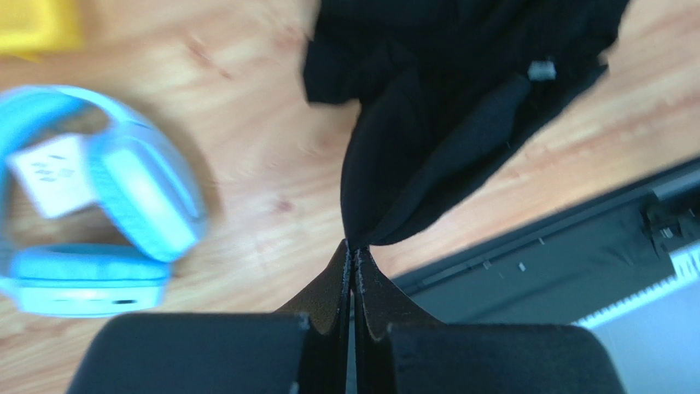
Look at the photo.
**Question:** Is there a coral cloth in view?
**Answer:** Nope.

**Question:** Locate the cloth with one point. It may not be in the frame, in which case answer "None".
**Answer:** (443, 106)

**Question:** Let me know the depth of point (577, 173). Reply in plain English.
**Answer:** Roughly 41 centimetres from the viewpoint.

